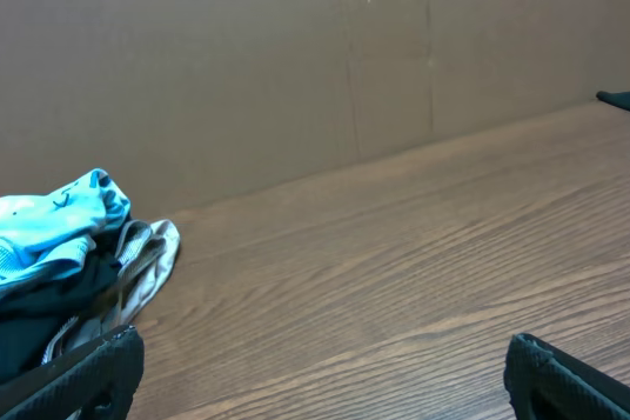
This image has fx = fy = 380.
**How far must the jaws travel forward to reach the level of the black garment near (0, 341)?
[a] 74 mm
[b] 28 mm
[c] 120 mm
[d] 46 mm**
[c]

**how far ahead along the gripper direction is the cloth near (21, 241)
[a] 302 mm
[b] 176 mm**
[b]

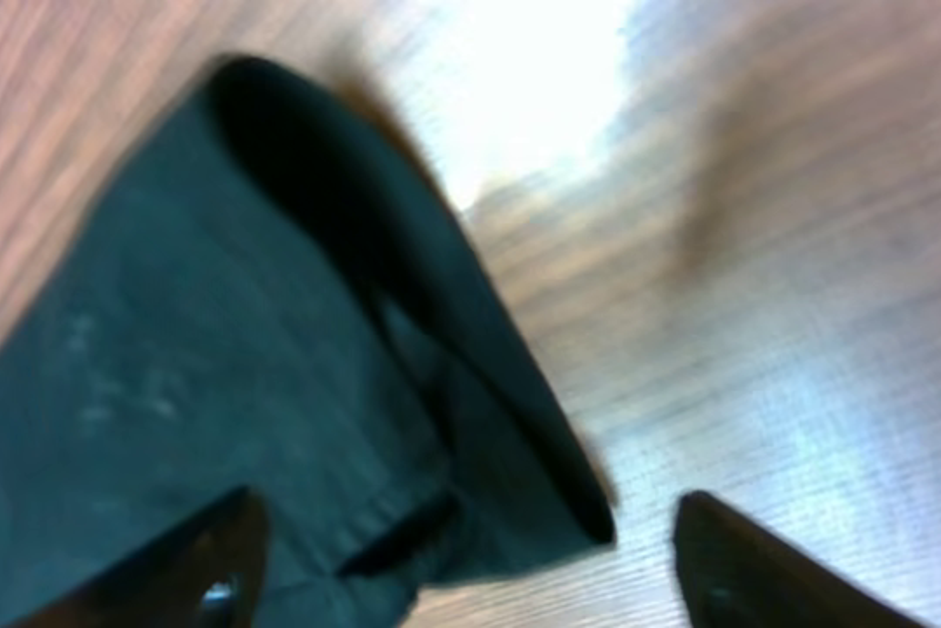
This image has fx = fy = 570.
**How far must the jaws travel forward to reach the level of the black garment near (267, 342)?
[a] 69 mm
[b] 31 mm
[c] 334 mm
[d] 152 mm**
[a]

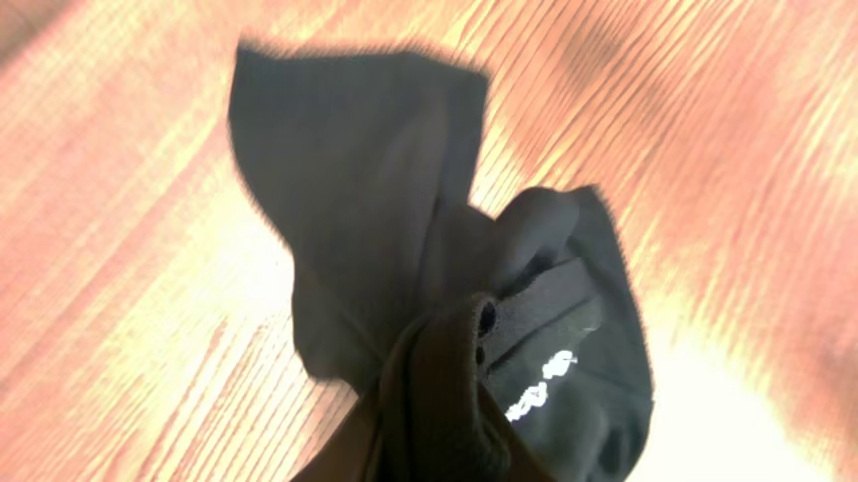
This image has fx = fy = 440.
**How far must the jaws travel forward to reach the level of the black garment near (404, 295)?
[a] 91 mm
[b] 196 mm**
[b]

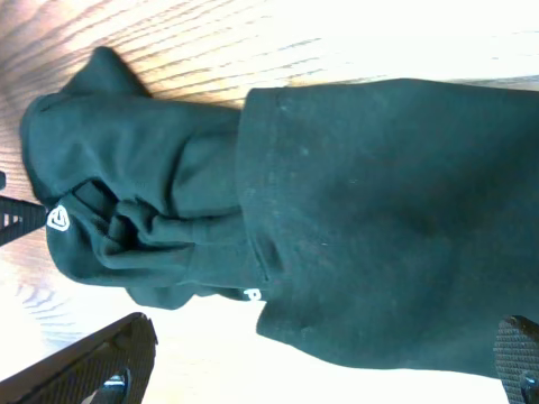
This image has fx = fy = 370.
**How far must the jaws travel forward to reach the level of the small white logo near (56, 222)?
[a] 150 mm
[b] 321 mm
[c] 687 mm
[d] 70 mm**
[a]

